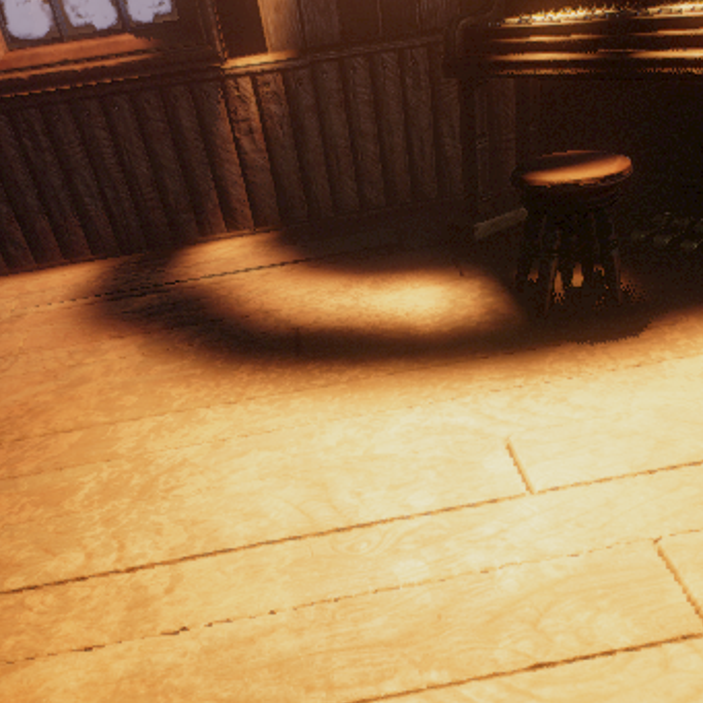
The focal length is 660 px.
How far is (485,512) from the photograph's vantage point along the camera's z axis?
5.09 feet

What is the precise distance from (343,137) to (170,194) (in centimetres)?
100

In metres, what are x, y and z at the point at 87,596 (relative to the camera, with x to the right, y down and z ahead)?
(-0.61, 0.58, 1.50)

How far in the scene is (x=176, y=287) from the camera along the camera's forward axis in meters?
3.34

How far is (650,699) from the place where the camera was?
1.05 meters

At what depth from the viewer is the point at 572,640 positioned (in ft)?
3.90

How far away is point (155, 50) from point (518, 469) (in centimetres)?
288

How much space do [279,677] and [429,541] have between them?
0.47 m

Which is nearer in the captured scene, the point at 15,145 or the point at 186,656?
the point at 186,656

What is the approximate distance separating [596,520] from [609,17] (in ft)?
6.20

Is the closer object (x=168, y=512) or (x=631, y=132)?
(x=168, y=512)

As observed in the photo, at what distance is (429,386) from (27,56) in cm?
272

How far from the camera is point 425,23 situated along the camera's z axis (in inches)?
143

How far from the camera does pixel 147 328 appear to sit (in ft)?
9.59

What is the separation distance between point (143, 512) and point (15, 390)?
1.10m

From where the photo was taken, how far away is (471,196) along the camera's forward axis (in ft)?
10.9

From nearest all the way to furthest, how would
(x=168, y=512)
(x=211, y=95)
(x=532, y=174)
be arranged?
(x=168, y=512)
(x=532, y=174)
(x=211, y=95)

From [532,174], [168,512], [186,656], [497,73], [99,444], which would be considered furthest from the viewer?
[497,73]

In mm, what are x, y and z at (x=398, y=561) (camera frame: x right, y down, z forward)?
(110, 485, 1448)

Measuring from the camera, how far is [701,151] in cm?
273

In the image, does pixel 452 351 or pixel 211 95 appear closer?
pixel 452 351

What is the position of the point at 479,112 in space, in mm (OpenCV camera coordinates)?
(589, -1052, 3136)

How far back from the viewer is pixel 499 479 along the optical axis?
5.44 ft
